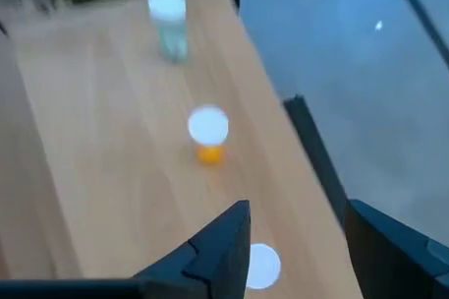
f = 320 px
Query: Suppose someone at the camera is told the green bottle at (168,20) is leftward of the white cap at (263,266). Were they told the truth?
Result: yes
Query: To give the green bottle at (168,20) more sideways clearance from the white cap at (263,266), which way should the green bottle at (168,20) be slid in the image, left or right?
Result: left
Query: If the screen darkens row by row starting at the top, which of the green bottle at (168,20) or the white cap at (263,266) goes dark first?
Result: the green bottle
